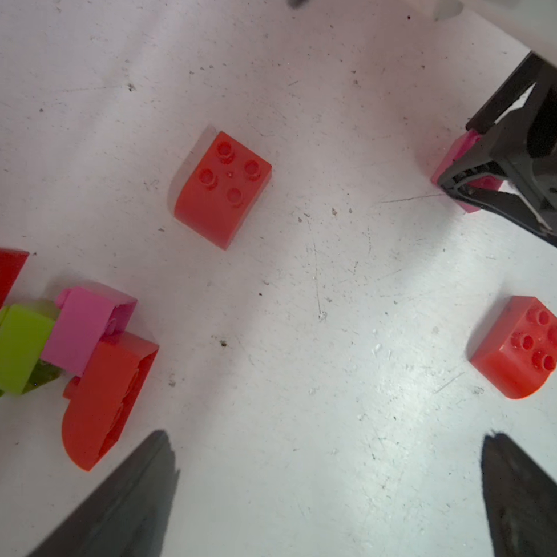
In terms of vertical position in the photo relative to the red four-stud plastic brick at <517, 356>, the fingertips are further down.
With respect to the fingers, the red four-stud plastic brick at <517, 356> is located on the right.
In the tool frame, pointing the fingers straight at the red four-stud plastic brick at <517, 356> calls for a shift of 10.7 cm right and 6.0 cm down.
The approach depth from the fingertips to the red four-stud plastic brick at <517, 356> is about 9.7 cm.
